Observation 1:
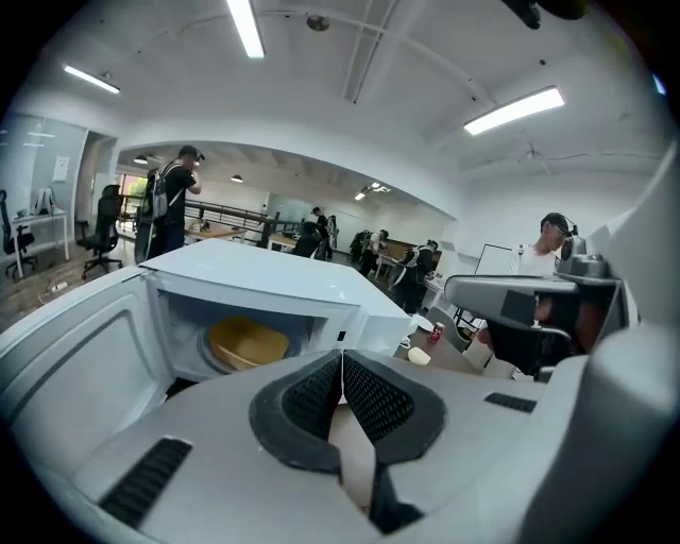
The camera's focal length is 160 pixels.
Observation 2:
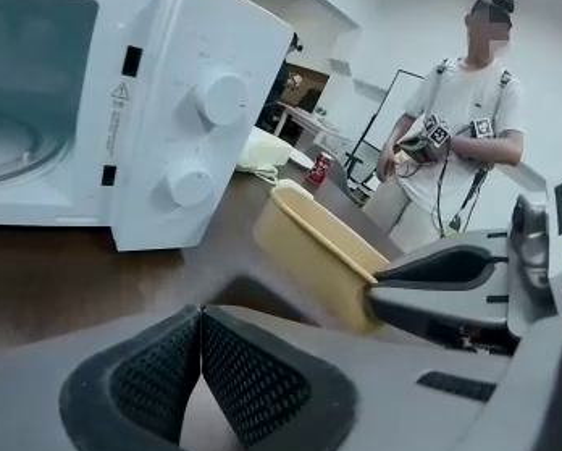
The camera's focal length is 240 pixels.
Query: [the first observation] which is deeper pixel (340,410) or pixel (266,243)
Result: pixel (266,243)
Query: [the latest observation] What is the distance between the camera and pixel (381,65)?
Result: 2756 millimetres
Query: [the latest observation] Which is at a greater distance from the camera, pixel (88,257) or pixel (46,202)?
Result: pixel (88,257)
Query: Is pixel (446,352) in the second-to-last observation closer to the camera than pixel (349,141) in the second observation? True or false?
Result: true
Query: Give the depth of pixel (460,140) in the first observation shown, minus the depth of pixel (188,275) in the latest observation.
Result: 1733 millimetres
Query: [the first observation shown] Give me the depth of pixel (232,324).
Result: 327 millimetres
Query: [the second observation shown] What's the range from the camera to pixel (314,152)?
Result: 1397 millimetres
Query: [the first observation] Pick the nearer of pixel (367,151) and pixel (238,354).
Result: pixel (238,354)
